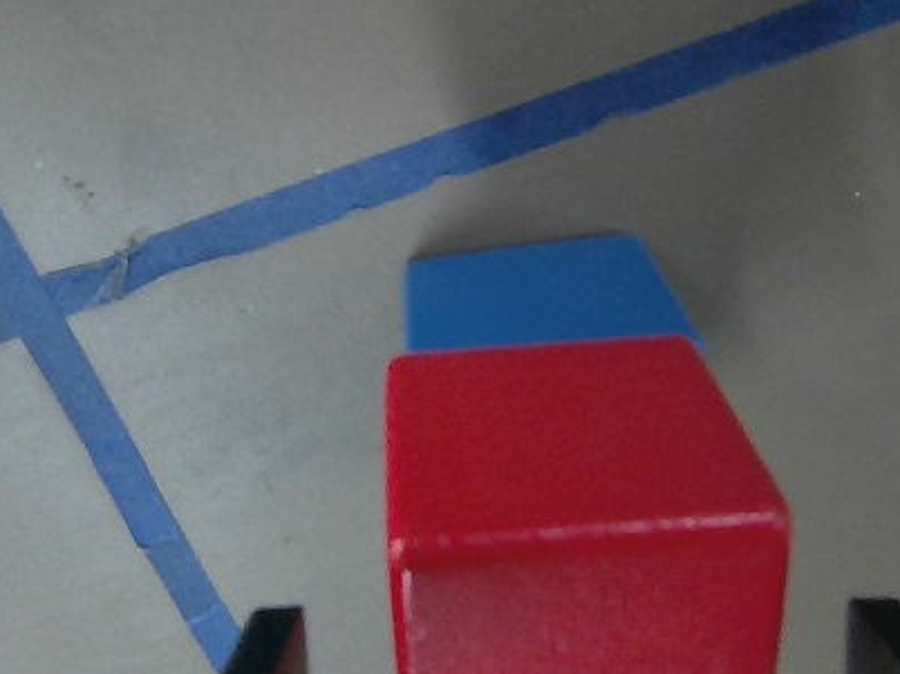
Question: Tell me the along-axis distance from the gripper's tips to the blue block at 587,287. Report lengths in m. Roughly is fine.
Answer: Still 0.04 m.

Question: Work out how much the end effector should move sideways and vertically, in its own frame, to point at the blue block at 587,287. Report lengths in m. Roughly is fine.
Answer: You'd move 0.01 m right and 0.05 m up.

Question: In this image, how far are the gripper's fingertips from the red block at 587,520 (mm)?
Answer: 46 mm away.

